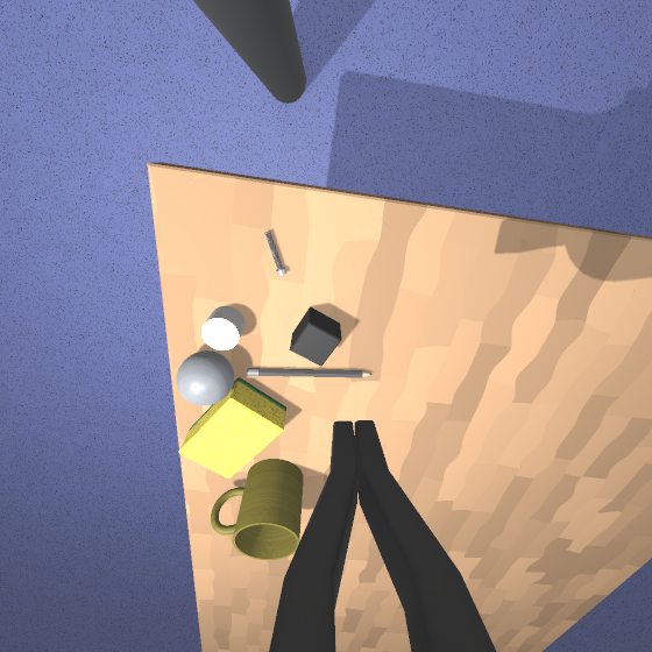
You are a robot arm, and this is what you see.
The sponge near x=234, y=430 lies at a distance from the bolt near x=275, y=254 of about 20.0 centimetres.
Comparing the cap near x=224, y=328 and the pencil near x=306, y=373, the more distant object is the pencil.
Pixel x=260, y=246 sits 29.6 centimetres from the camera.
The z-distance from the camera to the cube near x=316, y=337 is 30.0 centimetres.
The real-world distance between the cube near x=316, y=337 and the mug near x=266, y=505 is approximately 22.4 centimetres.
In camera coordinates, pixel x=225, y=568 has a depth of 56.9 centimetres.
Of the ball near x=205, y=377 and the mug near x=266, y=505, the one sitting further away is the mug.
